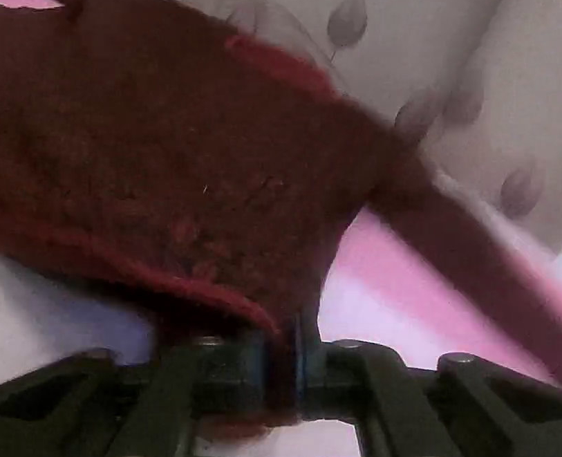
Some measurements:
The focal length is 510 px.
Need depth of pixel (430, 236) from the camera. (Unit: millimetres) Number only.
459
What distance separates pixel (59, 456) from the camera (millimetres)? Number only.
58
Find the depth of pixel (366, 258). (Unit: millimetres) Number only.
388
Distance from pixel (59, 456) to pixel (497, 298) (millimetres)? Number only.
440
Depth reading at pixel (502, 278) (millimetres)? Number only.
461
